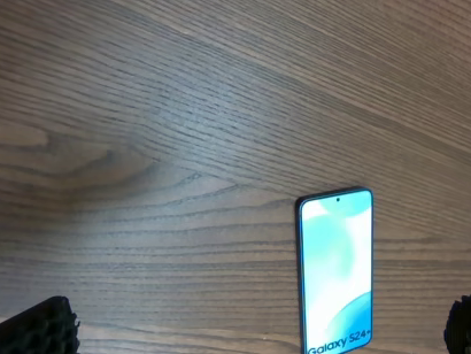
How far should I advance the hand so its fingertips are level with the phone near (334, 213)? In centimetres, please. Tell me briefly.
20.5 cm in the pointing direction.

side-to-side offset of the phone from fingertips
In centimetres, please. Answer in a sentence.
My estimate is 6.8 cm to the right.

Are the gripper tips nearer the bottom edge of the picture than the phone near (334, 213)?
Yes.

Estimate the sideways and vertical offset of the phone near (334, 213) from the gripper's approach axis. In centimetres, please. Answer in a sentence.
Move the gripper 6.8 cm to the right and 8.8 cm down.

